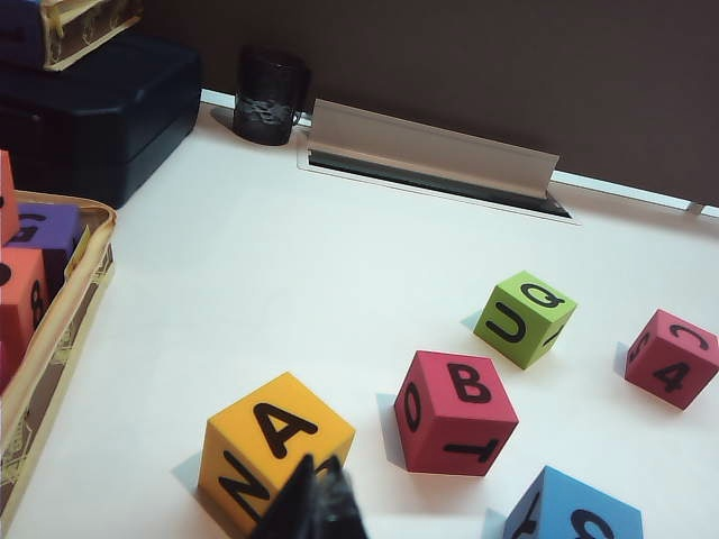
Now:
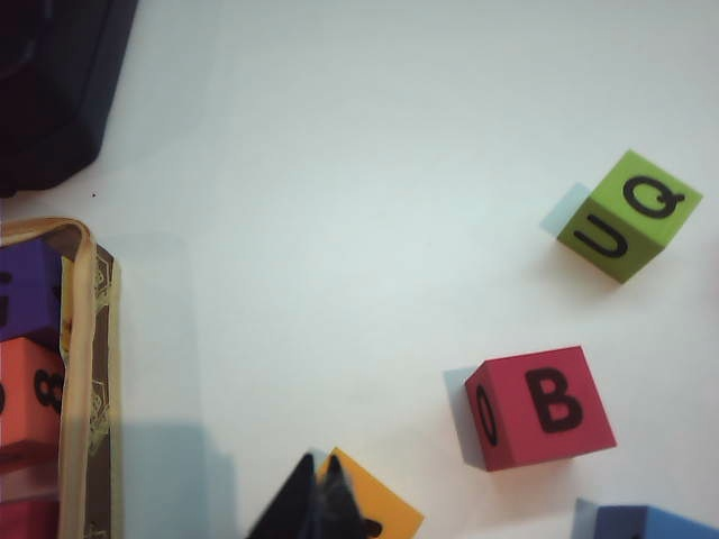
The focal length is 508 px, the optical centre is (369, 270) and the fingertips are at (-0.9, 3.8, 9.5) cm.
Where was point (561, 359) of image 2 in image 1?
[475, 362]
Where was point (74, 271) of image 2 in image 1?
[93, 236]
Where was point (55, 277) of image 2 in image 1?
[76, 234]
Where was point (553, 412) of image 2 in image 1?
[468, 390]
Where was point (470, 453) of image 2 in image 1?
[393, 455]
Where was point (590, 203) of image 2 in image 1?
[497, 291]
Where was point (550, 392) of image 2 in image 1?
[466, 378]
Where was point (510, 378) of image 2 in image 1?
[435, 365]
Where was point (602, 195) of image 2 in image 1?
[505, 287]
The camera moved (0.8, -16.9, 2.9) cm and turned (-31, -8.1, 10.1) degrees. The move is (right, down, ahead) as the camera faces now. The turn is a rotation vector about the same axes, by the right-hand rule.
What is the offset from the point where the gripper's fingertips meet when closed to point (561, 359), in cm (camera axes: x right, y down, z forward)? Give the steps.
Match in image 1: (475, 362)
Lens distortion: small
With the camera's turn undone = (475, 362) rotated by (31, 8.1, -10.1) degrees = (554, 46)
Parallax in y = 46 − 359 = -313 px
Pixels from centre = 46 − 270 = -224 px
Depth = (focal length × move down − pixels from centre × move ahead) ÷ parallax = (508 × (-16.9) − (-224) × 2.9) ÷ (-313) = (-8585.2 − (-649.6)) ÷ (-313) = -7935.6 ÷ (-313) = 25.4 cm
Right of the camera = (x − centre x) × depth ÷ focal length = (561 − 369) × 25.4 ÷ 508 = 9.6 cm
Down from the camera = (y − centre y) × depth ÷ focal length = (359 − 270) × 25.4 ÷ 508 = 4.5 cm
Offset = (right, down, depth) − fingertips = (9.6, 4.5, 25.4) − (-0.9, 3.8, 9.5) = (10.5, 0.7, 15.9) cm
Between the fingers? no
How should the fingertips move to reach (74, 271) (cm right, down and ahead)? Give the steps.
Match in image 1: (93, 236)
Lens distortion: small
With the camera's turn undone = (93, 236) rotated by (31, 8.1, -10.1) degrees = (115, -13)
Parallax in y = -13 − 271 = -284 px
Pixels from centre = -13 − 270 = -283 px
Depth = (focal length × move down − pixels from centre × move ahead) ÷ parallax = (508 × (-16.9) − (-283) × 2.9) ÷ (-284) = (-8585.2 − (-820.7)) ÷ (-284) = -7764.5 ÷ (-284) = 27.3 cm
Right of the camera ≈ -15.6 cm
Down from the camera ≈ 0.0 cm
Offset = (right, down, depth) − fingertips = (-15.6, 0.0, 27.3) − (-0.9, 3.8, 9.5) = (-14.7, -3.8, 17.8) cm
Between the fingers? no
